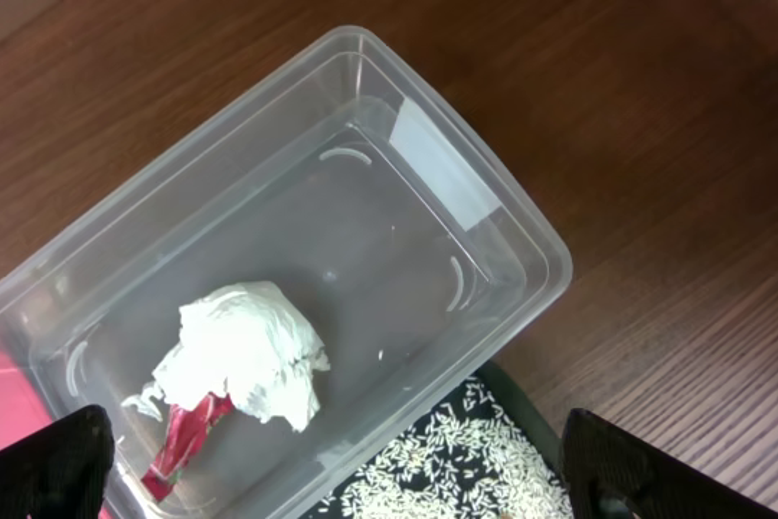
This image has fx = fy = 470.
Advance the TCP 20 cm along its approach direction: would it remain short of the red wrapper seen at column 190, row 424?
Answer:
Nope.
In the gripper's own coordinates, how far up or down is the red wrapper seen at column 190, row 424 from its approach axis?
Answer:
Move 15 cm down.
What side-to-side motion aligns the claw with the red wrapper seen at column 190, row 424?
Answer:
Should be 9 cm to the left.
